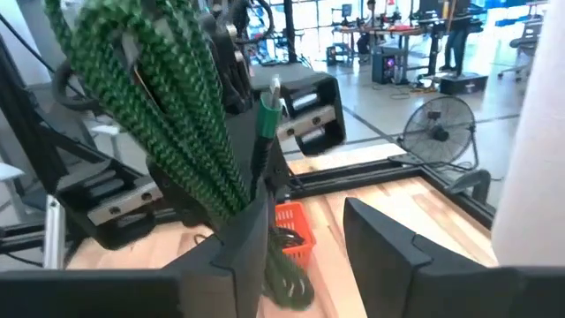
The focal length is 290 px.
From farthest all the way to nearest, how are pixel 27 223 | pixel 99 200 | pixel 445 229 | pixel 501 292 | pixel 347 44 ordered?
pixel 347 44 > pixel 27 223 > pixel 445 229 > pixel 99 200 > pixel 501 292

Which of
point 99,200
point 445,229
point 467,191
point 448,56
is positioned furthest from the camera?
point 448,56

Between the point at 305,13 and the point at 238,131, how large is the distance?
17.633ft

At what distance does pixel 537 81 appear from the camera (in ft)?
0.557

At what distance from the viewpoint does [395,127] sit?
3.170 meters

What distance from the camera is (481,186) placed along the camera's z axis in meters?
0.558

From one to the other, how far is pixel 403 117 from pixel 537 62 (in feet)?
11.622

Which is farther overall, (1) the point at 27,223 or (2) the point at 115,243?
(1) the point at 27,223

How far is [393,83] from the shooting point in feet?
16.135

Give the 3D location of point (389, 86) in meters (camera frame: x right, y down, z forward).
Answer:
(1.871, -1.275, 4.862)

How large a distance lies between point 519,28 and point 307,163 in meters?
5.932

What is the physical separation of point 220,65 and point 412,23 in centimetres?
512.8

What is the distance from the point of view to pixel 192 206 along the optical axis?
17.2cm

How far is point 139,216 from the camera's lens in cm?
19.6

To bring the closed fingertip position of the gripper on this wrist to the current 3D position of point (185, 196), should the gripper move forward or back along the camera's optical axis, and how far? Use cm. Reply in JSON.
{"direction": "forward", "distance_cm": 6.0}

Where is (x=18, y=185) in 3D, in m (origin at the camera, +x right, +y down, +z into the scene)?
(-1.459, 0.139, 1.578)

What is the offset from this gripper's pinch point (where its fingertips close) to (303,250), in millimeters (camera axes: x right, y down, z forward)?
(23, 110, 303)

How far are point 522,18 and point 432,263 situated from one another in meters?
6.419

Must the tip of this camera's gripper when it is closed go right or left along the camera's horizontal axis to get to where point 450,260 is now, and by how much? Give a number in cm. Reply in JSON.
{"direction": "right", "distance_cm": 2.7}

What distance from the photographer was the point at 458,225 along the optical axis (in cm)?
49.3

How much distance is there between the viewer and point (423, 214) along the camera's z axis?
0.531 metres

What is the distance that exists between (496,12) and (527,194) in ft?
19.720

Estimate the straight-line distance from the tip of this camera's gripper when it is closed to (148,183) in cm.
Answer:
12.1

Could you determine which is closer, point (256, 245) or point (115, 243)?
point (256, 245)

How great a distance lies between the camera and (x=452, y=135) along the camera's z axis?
226.6 centimetres

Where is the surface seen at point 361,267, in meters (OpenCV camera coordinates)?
(0.025, 0.033, 0.087)

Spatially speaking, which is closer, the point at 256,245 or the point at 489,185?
the point at 256,245
